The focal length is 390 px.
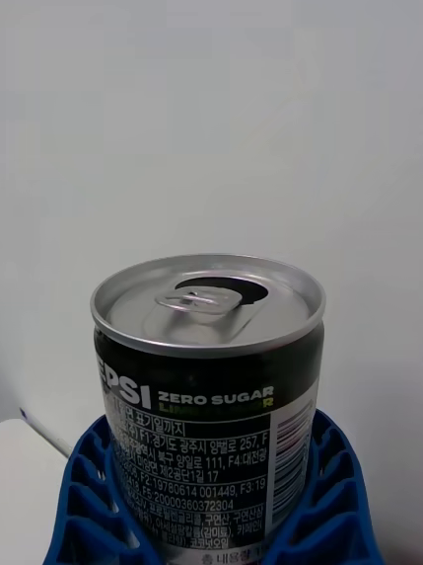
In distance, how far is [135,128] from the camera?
0.272m

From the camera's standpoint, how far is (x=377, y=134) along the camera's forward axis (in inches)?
6.67

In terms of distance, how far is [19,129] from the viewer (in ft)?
1.272

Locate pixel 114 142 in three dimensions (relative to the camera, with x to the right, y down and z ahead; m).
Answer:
(-0.073, -0.105, 0.292)

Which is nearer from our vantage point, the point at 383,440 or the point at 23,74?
the point at 383,440

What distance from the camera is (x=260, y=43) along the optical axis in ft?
0.628

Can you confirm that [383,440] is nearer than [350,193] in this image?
No

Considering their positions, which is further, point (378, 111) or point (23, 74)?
point (23, 74)

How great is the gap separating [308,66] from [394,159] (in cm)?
6.0

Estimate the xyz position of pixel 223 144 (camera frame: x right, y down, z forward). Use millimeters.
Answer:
(7, -80, 226)

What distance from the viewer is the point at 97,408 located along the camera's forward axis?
0.487 m

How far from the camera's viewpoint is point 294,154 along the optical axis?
19.8cm

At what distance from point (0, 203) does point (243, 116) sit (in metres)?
0.392

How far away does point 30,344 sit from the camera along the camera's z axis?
580 mm

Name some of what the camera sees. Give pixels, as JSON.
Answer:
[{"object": "can", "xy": [209, 409]}]

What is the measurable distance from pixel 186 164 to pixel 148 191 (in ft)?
0.153

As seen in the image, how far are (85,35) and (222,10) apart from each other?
0.128 metres

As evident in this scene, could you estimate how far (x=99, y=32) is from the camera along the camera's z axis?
266 mm
